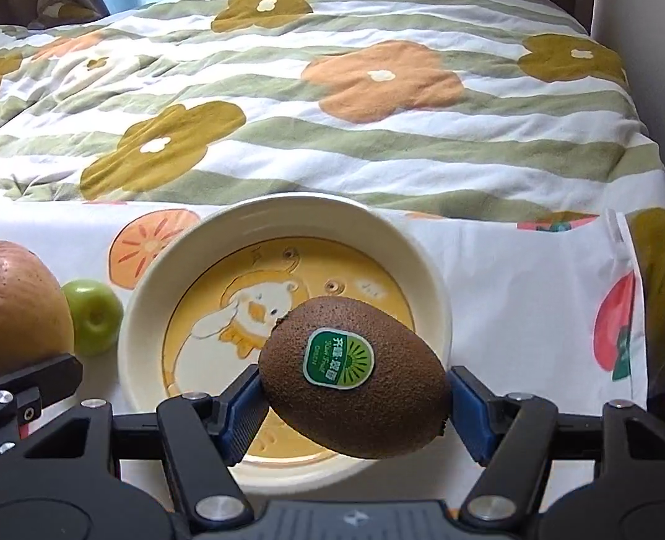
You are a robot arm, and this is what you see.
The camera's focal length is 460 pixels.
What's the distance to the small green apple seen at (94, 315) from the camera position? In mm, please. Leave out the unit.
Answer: 277
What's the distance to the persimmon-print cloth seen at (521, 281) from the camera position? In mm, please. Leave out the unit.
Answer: 300
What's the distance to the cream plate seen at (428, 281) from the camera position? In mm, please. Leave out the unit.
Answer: 273
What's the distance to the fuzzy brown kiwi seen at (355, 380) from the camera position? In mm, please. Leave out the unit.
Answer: 119
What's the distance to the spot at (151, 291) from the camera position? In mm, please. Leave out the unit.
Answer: 293
